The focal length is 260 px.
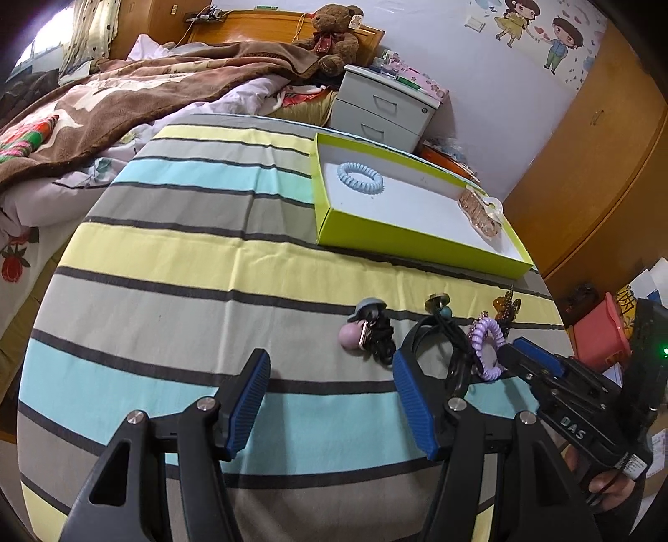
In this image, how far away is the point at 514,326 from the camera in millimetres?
221

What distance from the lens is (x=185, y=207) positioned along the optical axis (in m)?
0.175

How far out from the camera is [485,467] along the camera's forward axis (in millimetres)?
125

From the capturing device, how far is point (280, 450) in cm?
10.7

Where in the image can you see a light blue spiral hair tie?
(360, 179)

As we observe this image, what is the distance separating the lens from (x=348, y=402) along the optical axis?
0.436ft

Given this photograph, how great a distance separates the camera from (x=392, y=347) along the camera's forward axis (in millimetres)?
154

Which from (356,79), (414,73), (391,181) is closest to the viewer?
(391,181)

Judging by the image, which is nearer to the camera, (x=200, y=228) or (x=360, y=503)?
(x=360, y=503)

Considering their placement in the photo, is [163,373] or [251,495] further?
[163,373]

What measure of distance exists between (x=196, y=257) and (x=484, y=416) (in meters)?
0.178

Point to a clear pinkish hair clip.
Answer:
[479, 210]

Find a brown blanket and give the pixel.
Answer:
(125, 96)

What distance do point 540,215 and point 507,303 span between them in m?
0.955

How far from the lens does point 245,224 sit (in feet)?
0.602

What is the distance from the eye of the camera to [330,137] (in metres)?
0.257

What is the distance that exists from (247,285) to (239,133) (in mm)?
234

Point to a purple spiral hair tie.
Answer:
(486,348)

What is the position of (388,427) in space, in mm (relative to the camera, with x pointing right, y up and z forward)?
(34, -81, 130)

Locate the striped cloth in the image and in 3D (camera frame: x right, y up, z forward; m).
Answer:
(188,259), at (-0.094, 0.019, 0.151)

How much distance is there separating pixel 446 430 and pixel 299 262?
14.1cm

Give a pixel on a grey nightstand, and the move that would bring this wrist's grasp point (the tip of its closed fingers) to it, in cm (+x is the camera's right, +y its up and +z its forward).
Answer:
(384,109), offset (21.5, 74.0, 69.3)

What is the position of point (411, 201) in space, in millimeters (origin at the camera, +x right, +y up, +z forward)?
(95, 100, 280)
